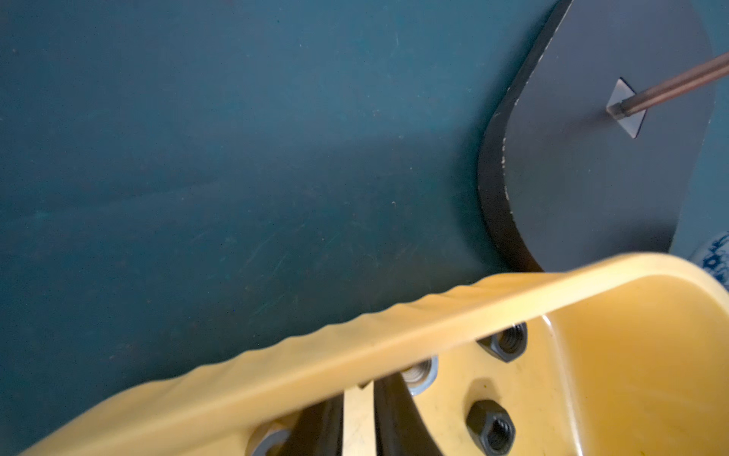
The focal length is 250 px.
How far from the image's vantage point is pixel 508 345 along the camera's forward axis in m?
0.118

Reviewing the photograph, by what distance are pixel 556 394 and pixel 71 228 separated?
0.219 meters

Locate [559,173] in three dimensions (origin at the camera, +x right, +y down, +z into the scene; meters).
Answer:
(0.098, -0.022, 0.126)

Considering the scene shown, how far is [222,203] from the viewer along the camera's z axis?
104 millimetres

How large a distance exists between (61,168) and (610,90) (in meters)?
0.258

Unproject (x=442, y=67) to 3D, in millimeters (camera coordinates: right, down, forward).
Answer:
(43, -76, 135)

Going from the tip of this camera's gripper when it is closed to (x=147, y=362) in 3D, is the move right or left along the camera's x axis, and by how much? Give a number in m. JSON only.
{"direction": "left", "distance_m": 0.077}

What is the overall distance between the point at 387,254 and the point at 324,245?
0.029 meters

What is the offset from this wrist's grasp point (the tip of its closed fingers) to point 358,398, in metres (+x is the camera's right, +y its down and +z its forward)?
(-0.001, 0.017, 0.009)

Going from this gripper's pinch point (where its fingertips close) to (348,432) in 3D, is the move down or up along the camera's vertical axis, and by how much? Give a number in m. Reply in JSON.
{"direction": "down", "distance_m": 0.030}

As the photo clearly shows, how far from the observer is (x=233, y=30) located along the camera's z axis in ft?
0.370

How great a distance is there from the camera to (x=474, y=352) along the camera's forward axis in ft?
0.387

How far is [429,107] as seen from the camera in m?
0.131

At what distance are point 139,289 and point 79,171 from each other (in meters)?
0.047

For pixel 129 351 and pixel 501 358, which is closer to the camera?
pixel 129 351

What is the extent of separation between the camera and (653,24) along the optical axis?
0.514ft

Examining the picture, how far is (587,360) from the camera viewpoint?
0.401ft

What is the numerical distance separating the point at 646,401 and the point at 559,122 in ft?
0.399

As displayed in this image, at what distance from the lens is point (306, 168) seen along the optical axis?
4.46 inches

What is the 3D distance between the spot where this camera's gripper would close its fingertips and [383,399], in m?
0.023

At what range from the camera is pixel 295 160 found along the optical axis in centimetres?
11.3

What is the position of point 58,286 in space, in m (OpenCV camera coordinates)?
(-0.105, 0.021, 0.089)

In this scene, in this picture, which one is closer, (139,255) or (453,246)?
(139,255)

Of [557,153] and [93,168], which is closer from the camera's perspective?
[93,168]

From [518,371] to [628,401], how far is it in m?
0.042
